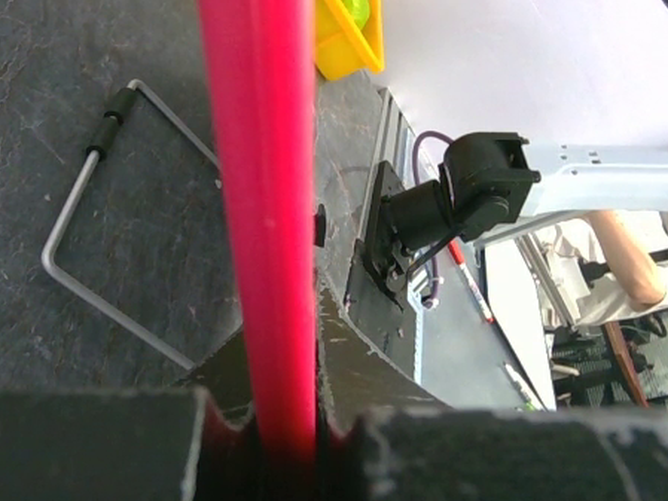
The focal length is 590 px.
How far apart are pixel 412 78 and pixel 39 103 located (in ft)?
2.193

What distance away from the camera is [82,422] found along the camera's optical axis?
0.110 feet

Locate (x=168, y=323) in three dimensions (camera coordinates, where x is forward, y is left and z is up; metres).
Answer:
(0.288, 0.082, -0.036)

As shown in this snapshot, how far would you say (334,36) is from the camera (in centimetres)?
57.6

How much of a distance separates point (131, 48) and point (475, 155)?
1.080 feet

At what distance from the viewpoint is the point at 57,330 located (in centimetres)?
23.1

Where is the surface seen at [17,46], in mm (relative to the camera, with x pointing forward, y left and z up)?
(258, 148, 95)

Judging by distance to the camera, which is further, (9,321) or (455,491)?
(9,321)

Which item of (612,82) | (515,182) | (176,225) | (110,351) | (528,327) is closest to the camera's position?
(110,351)

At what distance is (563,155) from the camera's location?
551 millimetres

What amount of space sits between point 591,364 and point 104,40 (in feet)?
14.712

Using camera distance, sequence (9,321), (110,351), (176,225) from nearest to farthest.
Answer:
(9,321) → (110,351) → (176,225)

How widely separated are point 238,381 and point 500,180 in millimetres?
476

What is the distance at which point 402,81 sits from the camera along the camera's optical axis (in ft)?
2.800

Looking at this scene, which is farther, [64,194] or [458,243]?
[458,243]

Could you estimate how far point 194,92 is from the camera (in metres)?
0.382

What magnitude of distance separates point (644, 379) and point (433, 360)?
4.362m

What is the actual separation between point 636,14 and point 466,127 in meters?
0.264

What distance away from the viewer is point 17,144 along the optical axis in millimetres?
241

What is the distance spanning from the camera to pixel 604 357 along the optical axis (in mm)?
4175

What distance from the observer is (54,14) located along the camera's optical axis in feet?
0.942

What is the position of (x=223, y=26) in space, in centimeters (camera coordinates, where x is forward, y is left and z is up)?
(3.7, 0.7, 1.5)

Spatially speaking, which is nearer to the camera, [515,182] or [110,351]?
[110,351]
